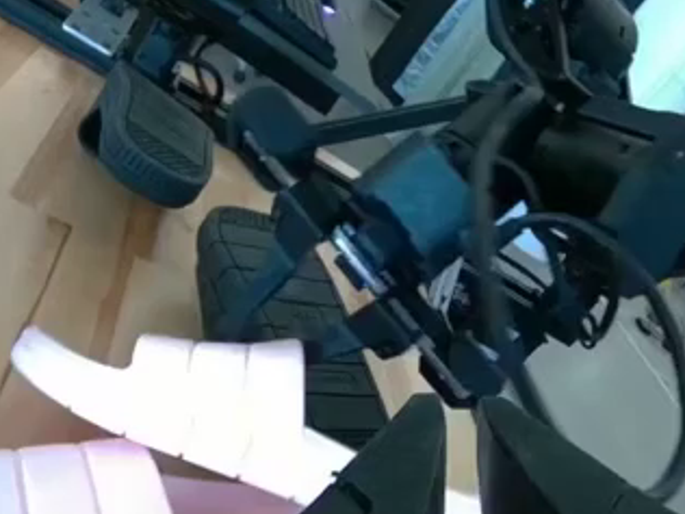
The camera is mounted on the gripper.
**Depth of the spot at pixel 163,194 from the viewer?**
47.9 cm

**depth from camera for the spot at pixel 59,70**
65.6 cm

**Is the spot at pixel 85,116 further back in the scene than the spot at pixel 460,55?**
no

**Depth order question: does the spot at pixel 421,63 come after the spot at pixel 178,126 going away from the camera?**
yes

